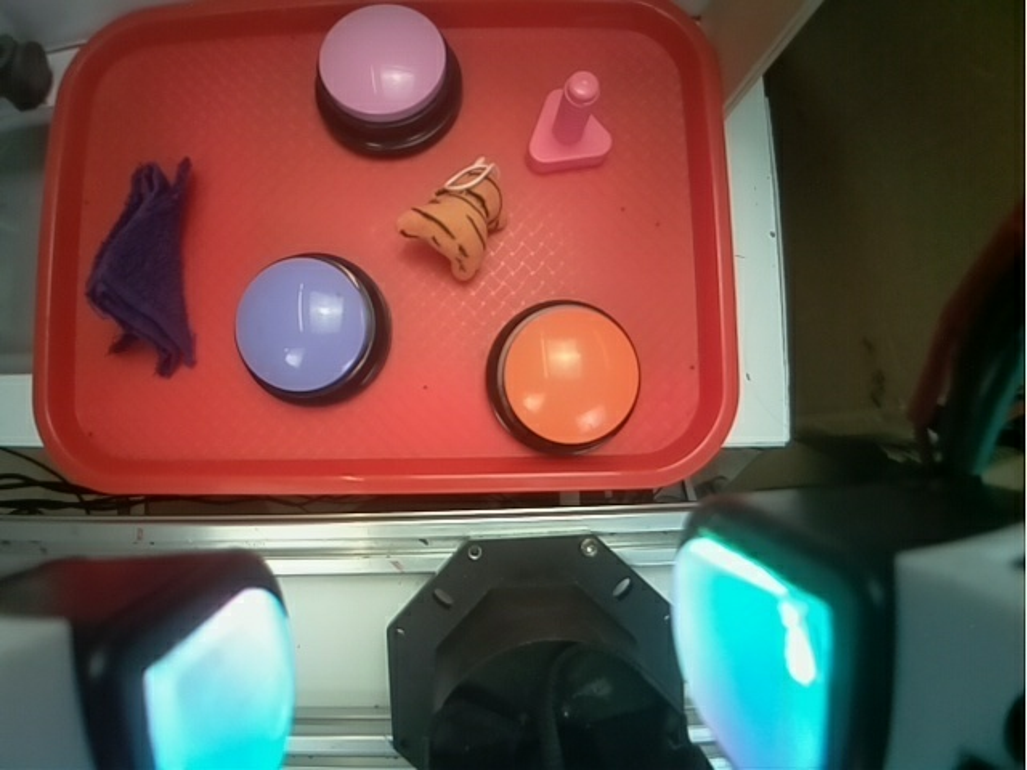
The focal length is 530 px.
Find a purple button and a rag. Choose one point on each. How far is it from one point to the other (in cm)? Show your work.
Purple button: at (312, 324), depth ≈ 27.1 cm
Rag: at (145, 263), depth ≈ 27.6 cm
Difference across the image ≈ 10.1 cm
Depth difference = 27.6 − 27.1 = 0.5 cm
Straight-line distance = √(difference across the image² + depth difference²) = √(10.1² + 0.5²) = 10.1 cm
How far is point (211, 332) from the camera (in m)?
0.303
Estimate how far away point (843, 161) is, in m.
0.306
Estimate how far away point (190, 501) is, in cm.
29.6
